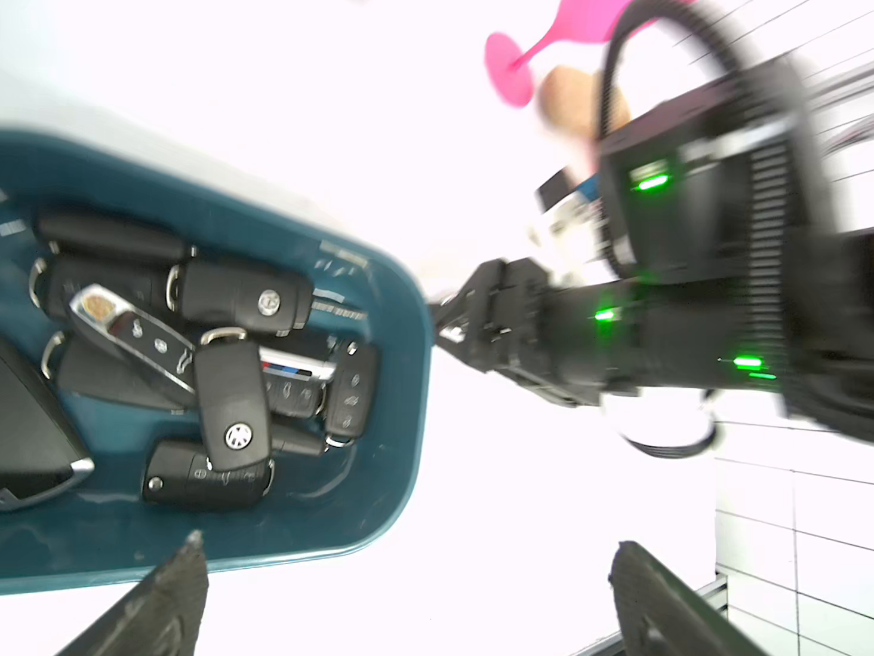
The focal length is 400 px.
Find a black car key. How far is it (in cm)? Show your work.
Pixel: (228, 364)
Edges: (221, 328), (242, 466)
Size in the image = √((242 − 221)² + (466 − 328)²) = 140 px
Physical size ≈ 6.9 cm
Depth = focal length × physical size / size in the image = 400 × 6.9 / 140 = 19.7 cm
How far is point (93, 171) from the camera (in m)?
0.180
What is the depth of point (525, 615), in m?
0.397
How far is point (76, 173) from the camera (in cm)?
18.1
